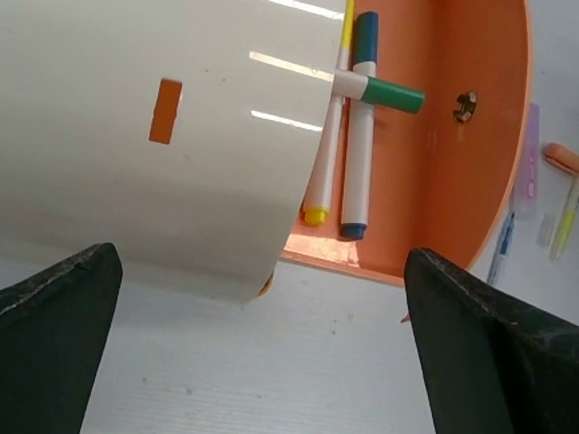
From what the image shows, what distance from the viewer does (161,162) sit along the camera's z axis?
18.5cm

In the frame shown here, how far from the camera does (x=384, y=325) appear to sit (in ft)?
1.50

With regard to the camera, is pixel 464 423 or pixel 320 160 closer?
pixel 464 423

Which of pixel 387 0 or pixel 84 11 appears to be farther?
pixel 387 0

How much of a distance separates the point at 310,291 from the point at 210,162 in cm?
26.9

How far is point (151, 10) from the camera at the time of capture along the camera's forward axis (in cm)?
17.4

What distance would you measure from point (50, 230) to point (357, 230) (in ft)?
0.45

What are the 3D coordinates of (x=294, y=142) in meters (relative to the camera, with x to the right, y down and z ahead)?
(0.002, -0.027, 0.190)

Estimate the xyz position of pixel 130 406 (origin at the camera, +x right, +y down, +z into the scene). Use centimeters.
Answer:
(-11.6, 13.8, 38.4)

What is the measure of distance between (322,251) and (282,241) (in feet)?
0.17

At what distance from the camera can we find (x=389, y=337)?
0.46 metres

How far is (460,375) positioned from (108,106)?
0.14 metres

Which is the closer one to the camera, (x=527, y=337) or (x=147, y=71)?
(x=527, y=337)

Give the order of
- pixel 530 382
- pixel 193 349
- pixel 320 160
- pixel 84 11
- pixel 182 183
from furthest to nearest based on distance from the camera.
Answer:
pixel 193 349 > pixel 320 160 > pixel 182 183 > pixel 84 11 > pixel 530 382

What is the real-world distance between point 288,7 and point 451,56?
13.3 centimetres

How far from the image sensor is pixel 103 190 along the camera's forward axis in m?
0.19

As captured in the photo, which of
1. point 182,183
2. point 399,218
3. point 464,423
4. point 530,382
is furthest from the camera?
point 399,218

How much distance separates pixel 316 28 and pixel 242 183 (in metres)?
0.06

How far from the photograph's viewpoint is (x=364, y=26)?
10.97 inches

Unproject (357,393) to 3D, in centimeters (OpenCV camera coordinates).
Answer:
(5.6, 14.6, 44.0)

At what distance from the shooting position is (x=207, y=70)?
18.0 cm

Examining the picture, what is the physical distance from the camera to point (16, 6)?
0.16 meters

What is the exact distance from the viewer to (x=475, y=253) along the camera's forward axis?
0.23 meters
